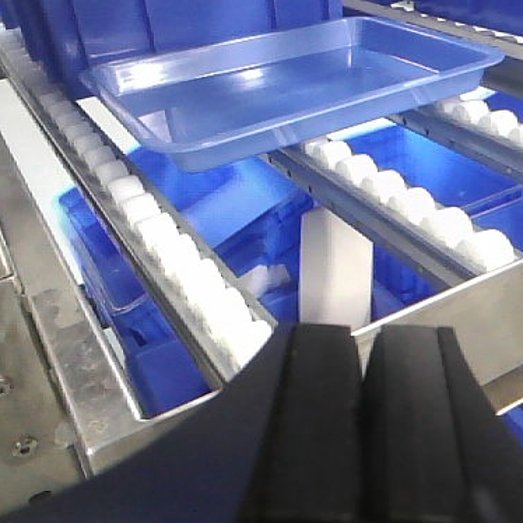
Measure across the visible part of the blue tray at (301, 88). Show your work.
Actual size ≈ 31.9 cm
Opposite edges: (123, 122), (499, 52)
Size in the image = sqrt((499 - 123)^2 + (122 - 52)^2) = 382 px
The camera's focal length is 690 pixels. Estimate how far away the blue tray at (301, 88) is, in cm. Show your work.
Distance from the camera = focal length * actual size / size in the image = 690 * 31.9 / 382 = 57.6 cm
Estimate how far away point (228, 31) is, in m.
0.727
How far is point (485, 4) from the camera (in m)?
0.787
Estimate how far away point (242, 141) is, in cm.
48.7
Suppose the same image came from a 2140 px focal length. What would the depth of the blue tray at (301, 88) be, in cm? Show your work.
Distance from the camera = focal length * actual size / size in the image = 2140 * 31.9 / 382 = 178.7 cm
